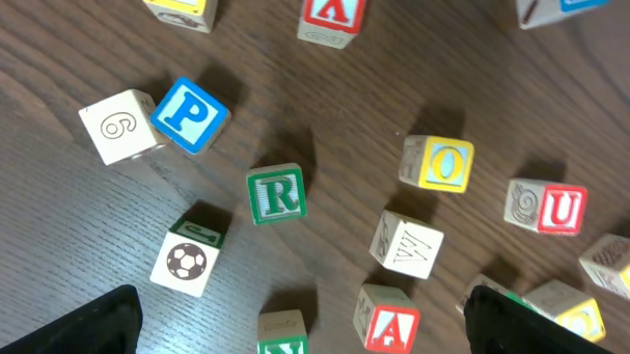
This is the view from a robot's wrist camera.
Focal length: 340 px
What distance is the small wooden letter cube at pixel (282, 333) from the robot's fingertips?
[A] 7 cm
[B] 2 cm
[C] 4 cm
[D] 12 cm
D
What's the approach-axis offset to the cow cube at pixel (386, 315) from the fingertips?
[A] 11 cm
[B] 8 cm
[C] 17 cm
B
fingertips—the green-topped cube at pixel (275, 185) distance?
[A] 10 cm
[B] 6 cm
A
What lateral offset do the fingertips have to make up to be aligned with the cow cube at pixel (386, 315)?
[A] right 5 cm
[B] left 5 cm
A
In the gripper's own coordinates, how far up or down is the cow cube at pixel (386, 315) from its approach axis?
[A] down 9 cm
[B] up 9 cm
A
